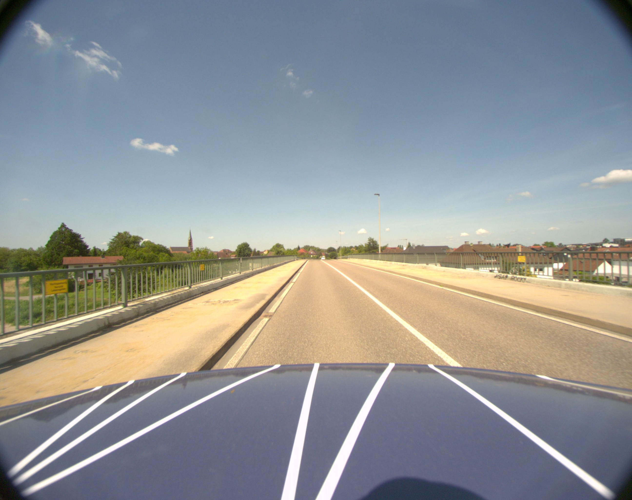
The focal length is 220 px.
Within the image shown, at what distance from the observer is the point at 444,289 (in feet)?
28.7

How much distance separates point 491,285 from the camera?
8492 millimetres

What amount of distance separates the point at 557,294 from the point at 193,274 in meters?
11.5

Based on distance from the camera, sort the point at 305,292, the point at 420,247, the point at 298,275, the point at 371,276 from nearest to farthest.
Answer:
the point at 305,292, the point at 371,276, the point at 298,275, the point at 420,247

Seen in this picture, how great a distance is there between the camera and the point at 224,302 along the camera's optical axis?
7.02 meters

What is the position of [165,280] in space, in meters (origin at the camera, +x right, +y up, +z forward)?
(-4.19, -0.76, 6.15)

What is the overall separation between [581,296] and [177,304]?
37.5 ft

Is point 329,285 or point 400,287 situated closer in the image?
point 400,287

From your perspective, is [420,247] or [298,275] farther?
[420,247]

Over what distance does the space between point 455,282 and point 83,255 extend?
112 m

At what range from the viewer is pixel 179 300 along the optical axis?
21.1 feet

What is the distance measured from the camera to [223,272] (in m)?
9.96

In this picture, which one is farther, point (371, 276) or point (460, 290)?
point (371, 276)

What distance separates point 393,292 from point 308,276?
24.6 feet

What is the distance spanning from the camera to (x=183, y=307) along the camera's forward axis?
6.32 m

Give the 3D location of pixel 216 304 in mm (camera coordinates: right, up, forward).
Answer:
(-3043, -1580, 6714)

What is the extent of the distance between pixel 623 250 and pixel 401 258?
88.7 m

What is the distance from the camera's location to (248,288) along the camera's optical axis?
9.70 m

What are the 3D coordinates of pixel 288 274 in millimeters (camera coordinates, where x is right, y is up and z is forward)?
(-2026, -1501, 15539)

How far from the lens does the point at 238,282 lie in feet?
36.7

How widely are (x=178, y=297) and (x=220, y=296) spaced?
1512mm

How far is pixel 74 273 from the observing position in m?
63.8

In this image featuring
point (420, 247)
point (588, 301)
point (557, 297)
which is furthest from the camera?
point (420, 247)
